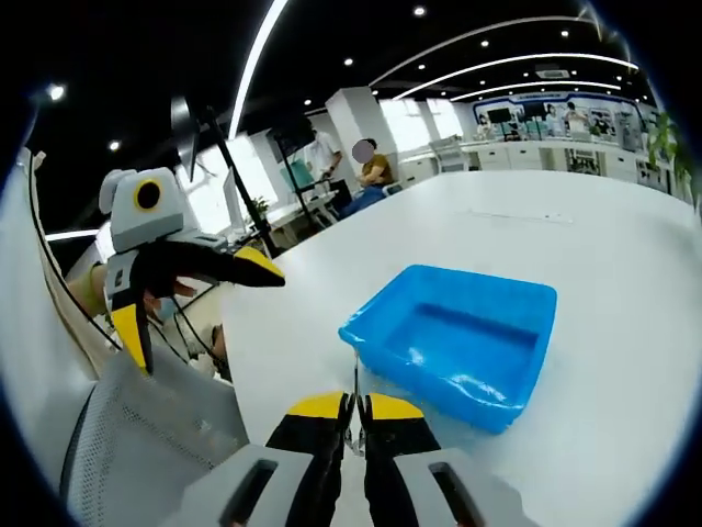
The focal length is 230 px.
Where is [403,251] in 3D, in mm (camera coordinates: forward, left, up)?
(428, -92, 53)

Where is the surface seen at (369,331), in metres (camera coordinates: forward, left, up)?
(0.226, -0.015, -0.050)

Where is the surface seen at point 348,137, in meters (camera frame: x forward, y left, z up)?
(3.500, 0.105, 2.488)

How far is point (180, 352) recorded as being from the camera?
2.269 ft

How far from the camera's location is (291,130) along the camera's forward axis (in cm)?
152.0

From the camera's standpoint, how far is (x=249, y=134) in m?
3.306

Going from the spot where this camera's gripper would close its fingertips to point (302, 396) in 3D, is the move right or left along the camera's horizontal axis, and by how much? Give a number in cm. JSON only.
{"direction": "left", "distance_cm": 5.9}

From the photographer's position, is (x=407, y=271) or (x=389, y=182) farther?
(x=389, y=182)

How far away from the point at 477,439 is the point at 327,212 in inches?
89.66

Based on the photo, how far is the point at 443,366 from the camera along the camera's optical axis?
18.9 centimetres

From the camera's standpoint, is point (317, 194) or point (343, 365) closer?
point (343, 365)

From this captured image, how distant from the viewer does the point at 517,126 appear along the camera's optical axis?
3206 mm

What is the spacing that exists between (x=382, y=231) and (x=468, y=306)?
1.275 feet

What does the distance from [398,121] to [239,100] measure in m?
3.608

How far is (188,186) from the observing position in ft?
9.705

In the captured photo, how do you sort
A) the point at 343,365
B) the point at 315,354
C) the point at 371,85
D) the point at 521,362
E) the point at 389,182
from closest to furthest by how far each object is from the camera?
the point at 521,362 < the point at 343,365 < the point at 315,354 < the point at 389,182 < the point at 371,85

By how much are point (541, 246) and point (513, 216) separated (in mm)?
145

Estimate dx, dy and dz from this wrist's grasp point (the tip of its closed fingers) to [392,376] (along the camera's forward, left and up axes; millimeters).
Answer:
(64, -29, -22)

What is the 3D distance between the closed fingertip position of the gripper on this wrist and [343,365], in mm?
120

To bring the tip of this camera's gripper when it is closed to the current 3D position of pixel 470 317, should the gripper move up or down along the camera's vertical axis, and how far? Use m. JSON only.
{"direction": "up", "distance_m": 0.022}

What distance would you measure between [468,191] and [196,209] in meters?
4.058

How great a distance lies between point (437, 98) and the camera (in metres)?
4.542

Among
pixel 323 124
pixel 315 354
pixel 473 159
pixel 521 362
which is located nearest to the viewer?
pixel 521 362

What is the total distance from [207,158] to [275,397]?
4356mm

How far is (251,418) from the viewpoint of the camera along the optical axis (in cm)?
20.5

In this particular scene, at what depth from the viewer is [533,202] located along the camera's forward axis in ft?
1.349

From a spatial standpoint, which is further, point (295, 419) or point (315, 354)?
point (315, 354)
